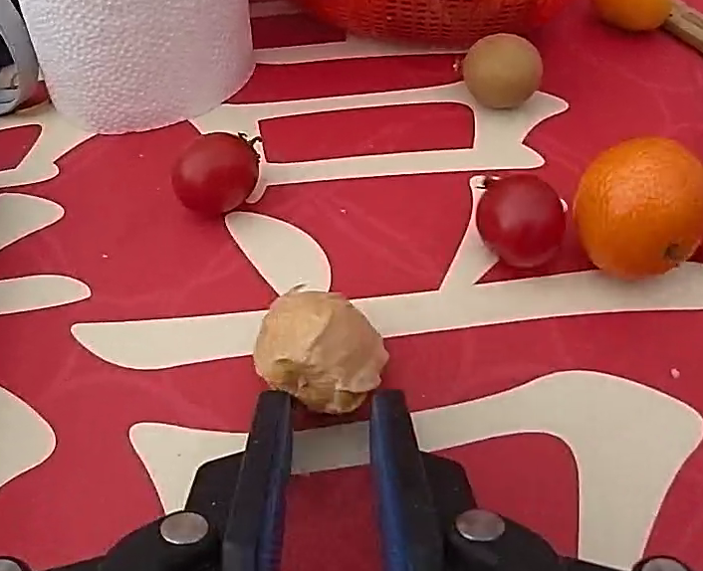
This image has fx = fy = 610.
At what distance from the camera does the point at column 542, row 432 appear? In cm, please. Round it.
13 cm.
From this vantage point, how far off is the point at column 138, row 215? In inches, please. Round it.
6 in.
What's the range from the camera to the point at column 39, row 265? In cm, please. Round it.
15 cm.
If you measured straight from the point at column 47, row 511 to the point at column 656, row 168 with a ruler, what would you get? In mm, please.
157 mm.
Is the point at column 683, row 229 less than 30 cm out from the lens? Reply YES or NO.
YES.
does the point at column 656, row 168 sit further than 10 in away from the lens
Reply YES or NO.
NO.
